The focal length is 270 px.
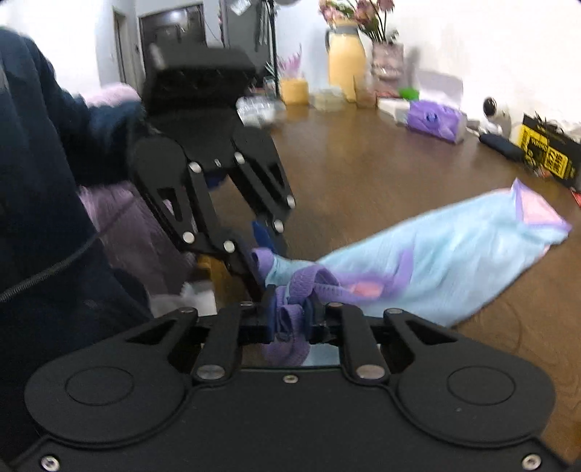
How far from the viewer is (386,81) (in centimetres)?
84.8

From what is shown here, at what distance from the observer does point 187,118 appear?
18.3 cm

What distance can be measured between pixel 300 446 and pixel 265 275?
137 mm

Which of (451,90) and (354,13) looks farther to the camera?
(354,13)

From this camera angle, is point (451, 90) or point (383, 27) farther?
point (383, 27)

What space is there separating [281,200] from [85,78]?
3.018m

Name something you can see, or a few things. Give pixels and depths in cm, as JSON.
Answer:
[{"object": "tissue box", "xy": [434, 122], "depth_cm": 52.4}]

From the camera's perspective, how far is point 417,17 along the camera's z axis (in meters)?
0.700

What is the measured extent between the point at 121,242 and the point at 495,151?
86.8 cm

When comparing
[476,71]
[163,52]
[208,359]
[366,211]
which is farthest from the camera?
[476,71]

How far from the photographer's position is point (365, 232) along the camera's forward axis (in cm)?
28.0

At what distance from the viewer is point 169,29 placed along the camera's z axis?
329.4 centimetres

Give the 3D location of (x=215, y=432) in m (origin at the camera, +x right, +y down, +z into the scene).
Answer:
(-0.013, 0.037, 0.037)

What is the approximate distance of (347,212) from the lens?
31.1 centimetres

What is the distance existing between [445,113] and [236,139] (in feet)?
1.706

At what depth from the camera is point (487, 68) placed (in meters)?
0.535

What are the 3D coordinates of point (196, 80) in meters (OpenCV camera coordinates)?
(-0.062, -0.098, 0.155)

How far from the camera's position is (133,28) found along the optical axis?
267.3cm
